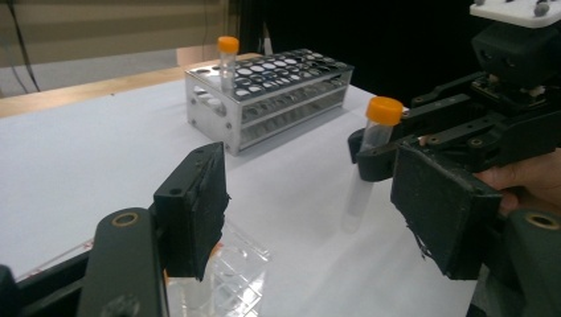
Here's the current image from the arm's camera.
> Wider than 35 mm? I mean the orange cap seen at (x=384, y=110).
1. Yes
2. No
2
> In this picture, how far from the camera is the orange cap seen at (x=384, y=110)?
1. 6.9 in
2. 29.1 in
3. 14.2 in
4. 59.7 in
1
